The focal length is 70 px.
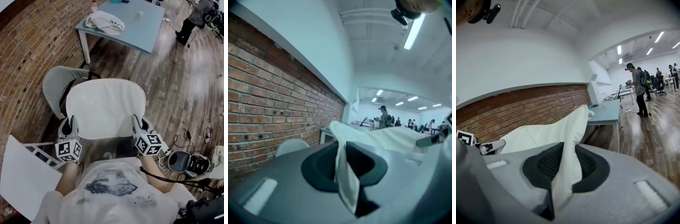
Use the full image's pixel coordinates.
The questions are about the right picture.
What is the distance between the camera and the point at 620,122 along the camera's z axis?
1.59 metres

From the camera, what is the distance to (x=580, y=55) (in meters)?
1.64

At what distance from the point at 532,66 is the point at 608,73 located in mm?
5010

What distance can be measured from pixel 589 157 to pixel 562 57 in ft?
5.37

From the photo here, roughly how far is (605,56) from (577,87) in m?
3.69

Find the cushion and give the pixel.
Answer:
(563,166)

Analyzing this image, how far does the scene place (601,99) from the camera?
2077 millimetres

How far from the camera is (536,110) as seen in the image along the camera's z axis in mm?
849

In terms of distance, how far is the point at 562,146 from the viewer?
0.10 metres

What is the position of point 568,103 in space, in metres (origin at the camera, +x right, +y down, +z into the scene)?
(0.005, -0.167, 1.282)

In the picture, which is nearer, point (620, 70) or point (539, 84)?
point (539, 84)

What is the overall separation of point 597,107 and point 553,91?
0.99 meters

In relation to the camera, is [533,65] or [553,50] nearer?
[533,65]

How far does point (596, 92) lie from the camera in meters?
1.88

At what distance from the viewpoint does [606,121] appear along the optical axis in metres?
0.70

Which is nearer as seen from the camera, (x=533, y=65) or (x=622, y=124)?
(x=533, y=65)

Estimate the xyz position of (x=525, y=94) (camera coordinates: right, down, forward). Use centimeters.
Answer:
(-56.1, -23.2, 76.3)

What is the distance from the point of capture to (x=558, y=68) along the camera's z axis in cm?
103.7
